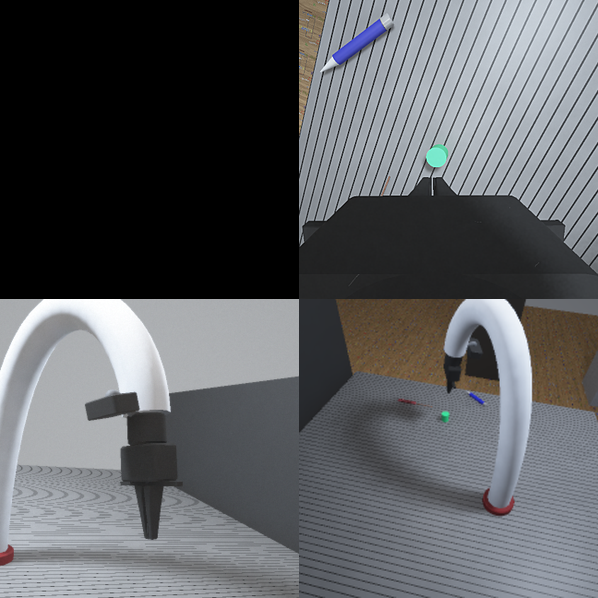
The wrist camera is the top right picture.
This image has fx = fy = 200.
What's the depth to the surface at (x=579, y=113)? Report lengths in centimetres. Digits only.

27.4

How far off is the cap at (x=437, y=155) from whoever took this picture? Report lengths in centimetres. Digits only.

26.8

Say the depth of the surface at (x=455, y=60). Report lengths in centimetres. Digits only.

27.4

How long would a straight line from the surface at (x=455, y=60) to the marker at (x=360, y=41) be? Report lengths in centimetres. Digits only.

13.4

